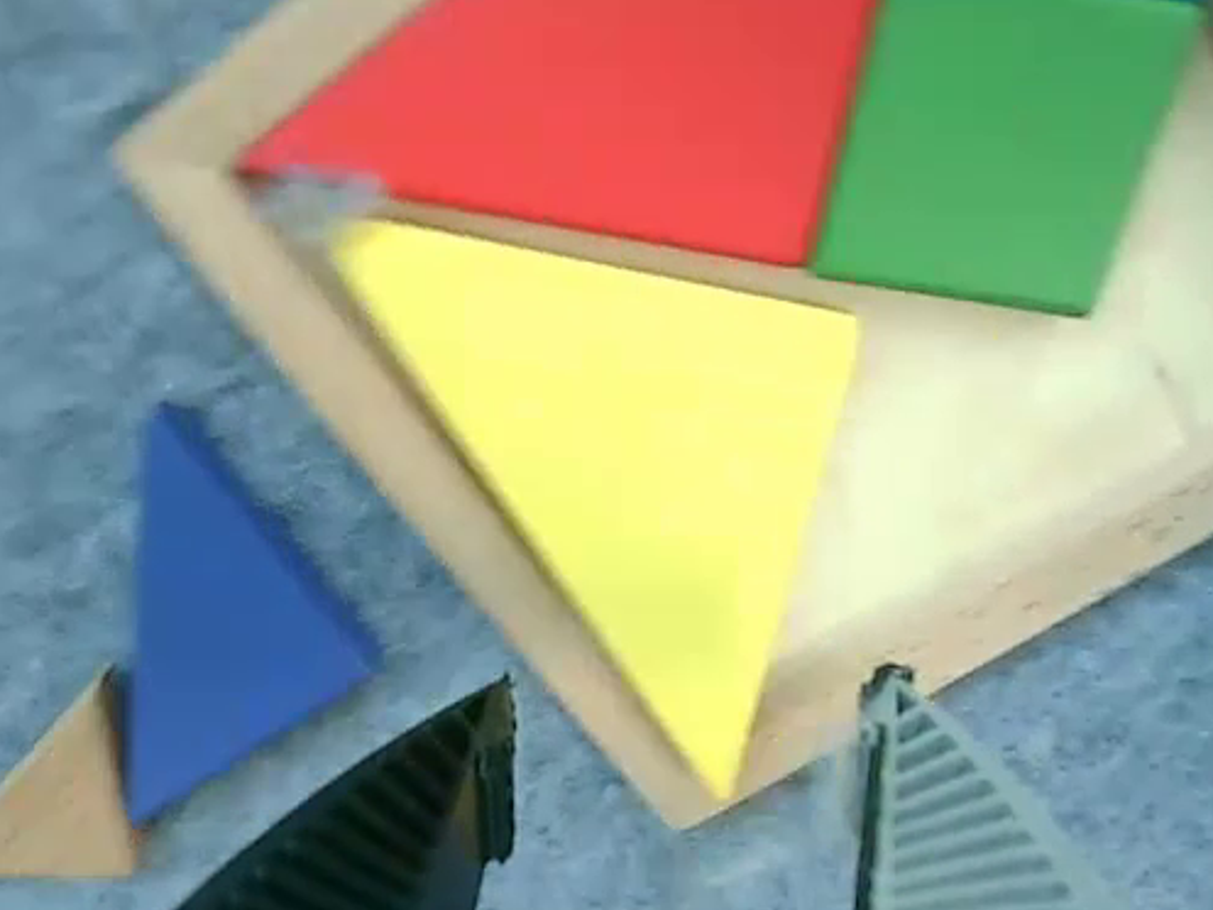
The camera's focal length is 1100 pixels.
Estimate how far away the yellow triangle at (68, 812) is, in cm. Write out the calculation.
Physical size ≈ 2.3 cm
Edge pixels: (18, 766), (132, 870)
Apparent size = sqrt((132 - 18)^2 + (870 - 766)^2) = 154 px
Distance = focal length * physical size / apparent size = 1100 * 2.3 / 154 = 16.4 cm
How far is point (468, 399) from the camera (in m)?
0.14
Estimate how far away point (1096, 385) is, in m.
0.14
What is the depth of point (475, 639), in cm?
16.1
